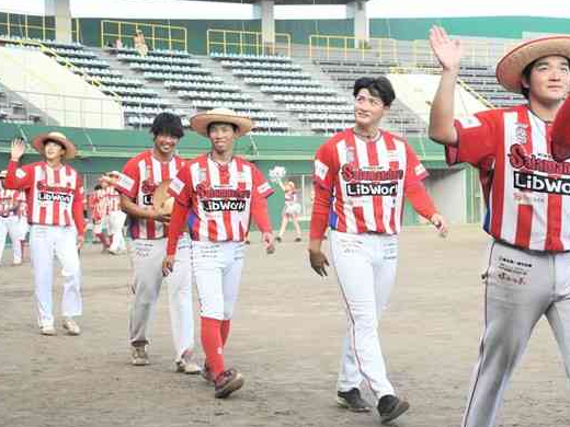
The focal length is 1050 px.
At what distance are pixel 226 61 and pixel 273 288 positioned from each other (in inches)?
1270

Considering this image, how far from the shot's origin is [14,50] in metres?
38.9

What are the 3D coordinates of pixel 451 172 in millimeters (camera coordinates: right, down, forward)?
(7202, -1784, 45347)

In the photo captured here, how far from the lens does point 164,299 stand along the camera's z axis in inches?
595

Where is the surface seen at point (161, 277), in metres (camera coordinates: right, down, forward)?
(-1.07, 0.56, 9.14)

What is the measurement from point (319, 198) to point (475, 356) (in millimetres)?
2634

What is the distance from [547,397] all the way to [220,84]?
38121 millimetres

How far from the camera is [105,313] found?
1328 centimetres

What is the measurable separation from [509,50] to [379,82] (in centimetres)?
191

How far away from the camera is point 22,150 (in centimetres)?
1139

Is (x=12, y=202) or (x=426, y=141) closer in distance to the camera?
(x=12, y=202)

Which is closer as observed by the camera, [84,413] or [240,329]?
[84,413]

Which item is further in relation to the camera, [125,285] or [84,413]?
[125,285]

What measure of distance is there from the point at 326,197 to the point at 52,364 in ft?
11.2

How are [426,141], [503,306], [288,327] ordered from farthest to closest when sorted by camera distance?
[426,141] → [288,327] → [503,306]

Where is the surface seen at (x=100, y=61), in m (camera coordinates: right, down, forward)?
(-7.37, -6.06, 42.30)

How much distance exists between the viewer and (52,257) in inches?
457

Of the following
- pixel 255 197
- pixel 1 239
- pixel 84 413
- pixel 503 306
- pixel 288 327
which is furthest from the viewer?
pixel 1 239

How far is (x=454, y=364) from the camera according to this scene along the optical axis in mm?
8403

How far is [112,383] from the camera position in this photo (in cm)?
798

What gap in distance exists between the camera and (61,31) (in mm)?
45433

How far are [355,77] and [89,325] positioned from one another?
3699 cm

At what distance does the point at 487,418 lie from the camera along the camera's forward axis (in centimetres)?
500
